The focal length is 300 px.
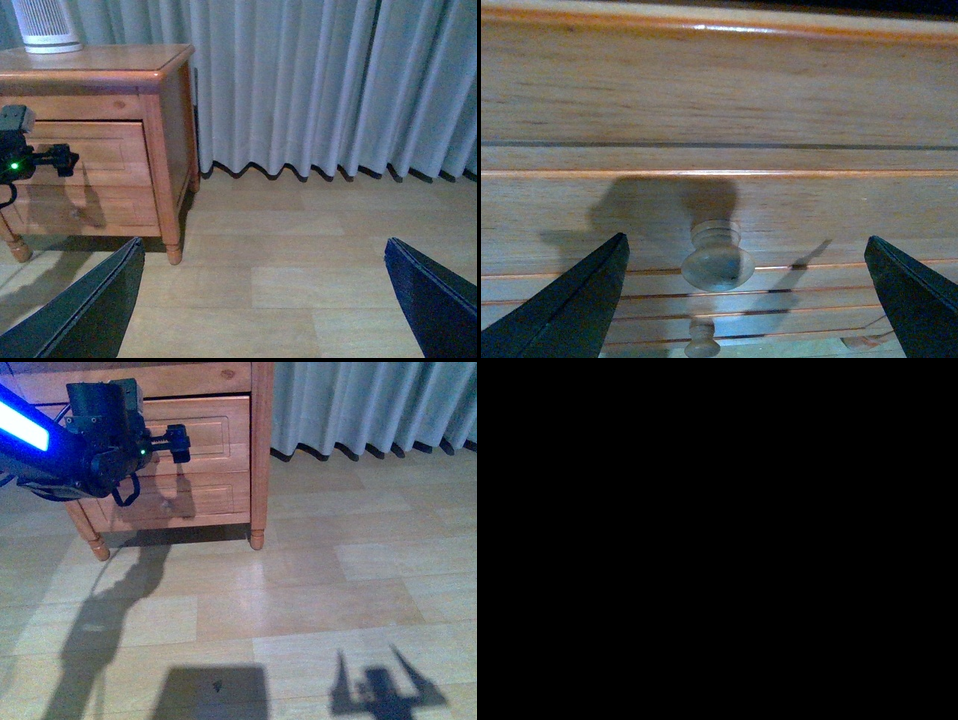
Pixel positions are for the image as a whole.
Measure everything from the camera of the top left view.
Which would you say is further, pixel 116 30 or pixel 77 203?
pixel 116 30

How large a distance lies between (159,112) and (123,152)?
0.392 ft

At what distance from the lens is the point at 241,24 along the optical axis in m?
0.903

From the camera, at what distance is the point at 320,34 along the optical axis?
911 millimetres

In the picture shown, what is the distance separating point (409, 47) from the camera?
932 mm

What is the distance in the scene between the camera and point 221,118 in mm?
1088

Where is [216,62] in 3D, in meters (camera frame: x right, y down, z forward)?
(-0.076, -0.395, 0.977)

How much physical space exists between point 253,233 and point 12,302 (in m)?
0.640

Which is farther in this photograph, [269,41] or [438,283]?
[269,41]

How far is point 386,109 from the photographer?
3.497 ft

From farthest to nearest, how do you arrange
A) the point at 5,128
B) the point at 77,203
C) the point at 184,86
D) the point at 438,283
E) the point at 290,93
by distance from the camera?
the point at 290,93 > the point at 184,86 > the point at 77,203 > the point at 5,128 > the point at 438,283

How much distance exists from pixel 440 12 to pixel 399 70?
18.5 cm

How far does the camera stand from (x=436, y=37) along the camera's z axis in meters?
0.927

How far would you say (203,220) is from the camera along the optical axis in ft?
3.205

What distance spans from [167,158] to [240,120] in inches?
19.90

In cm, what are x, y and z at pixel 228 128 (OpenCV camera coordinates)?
(-3.8, -20.2, 111.2)

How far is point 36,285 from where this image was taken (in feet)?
2.426
